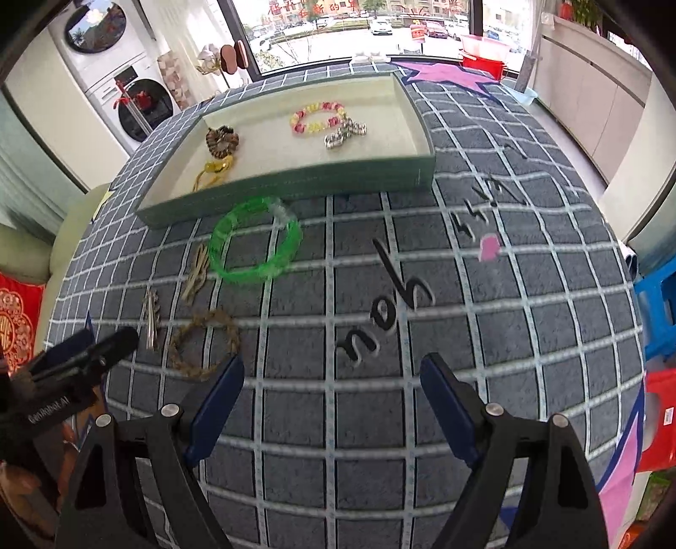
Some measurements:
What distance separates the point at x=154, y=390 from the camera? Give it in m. The estimated depth of the point at x=154, y=390 from the camera is 0.157m.
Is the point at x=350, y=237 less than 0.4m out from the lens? yes
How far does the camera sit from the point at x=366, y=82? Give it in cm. The depth of the point at x=366, y=82 is 25.9cm.
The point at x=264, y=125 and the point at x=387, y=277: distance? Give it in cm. The straight-line distance between the point at x=264, y=125 and the point at x=387, y=277 is 26.4cm.
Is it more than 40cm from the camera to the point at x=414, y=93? no
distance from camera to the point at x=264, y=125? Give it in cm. The point at x=264, y=125 has a depth from the camera of 28.0cm.
